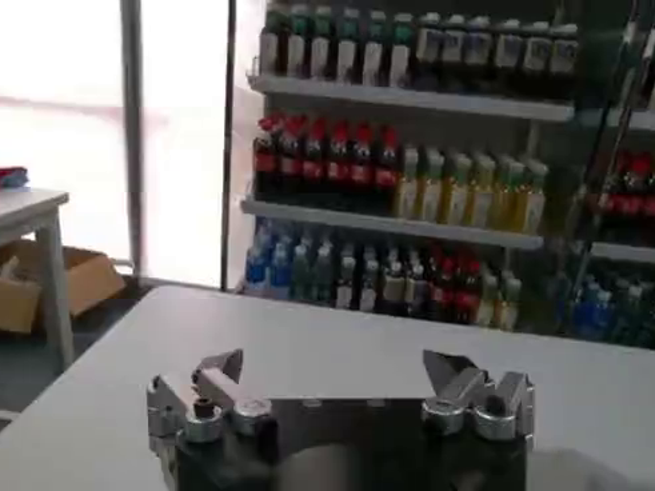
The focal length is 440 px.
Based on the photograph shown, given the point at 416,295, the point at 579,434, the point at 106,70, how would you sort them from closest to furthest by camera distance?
the point at 579,434 < the point at 416,295 < the point at 106,70

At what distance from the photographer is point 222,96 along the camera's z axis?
72.89 inches

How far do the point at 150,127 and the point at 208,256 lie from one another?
0.637 meters

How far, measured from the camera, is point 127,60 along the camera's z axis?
1.806 meters

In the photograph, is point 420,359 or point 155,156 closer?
point 420,359

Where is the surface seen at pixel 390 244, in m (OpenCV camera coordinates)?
(0.214, -0.002, 1.531)

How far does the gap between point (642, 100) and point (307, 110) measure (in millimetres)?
987

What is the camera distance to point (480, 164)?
1.276 meters

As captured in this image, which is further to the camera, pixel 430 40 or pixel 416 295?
pixel 416 295

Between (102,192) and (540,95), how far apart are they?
1857mm

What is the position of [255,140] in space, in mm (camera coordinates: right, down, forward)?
(-224, -323, 1354)

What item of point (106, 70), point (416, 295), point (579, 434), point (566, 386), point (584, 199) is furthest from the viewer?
point (106, 70)

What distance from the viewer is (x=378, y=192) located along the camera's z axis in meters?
1.320

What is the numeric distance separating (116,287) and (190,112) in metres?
0.867

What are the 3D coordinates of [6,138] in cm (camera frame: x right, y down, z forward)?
(-152.9, -51.1, 201.9)

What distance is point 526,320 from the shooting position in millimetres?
1354

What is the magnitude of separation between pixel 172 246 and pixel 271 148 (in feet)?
3.306

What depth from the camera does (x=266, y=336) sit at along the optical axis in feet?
1.650

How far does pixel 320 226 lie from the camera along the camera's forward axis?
61.18 inches

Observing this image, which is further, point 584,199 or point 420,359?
point 584,199

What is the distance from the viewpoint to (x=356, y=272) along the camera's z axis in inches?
55.55

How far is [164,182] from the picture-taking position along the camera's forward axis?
198.4 cm

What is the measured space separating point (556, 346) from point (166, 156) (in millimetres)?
1800
